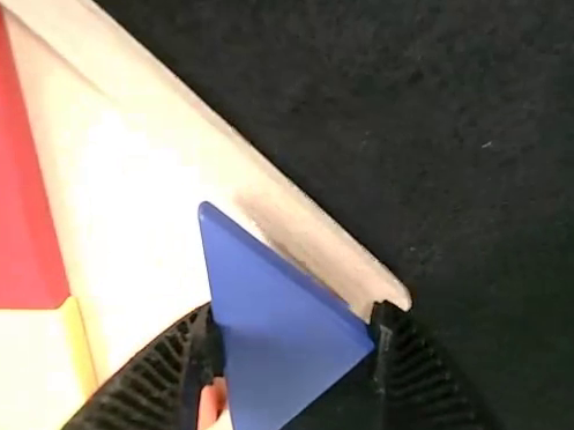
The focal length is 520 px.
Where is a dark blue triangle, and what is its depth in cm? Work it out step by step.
Location: (276, 341)
Edge pixels: (221, 331), (349, 310)
Size in the image = √((349 - 221)² + (331 - 310)²) = 130 px
True size ≈ 3.1 cm
Distance from the camera = focal length · true size / size in the image = 520 · 3.1 / 130 = 12.4 cm
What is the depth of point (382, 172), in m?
0.130
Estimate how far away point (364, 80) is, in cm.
12.1
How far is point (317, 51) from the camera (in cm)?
11.9
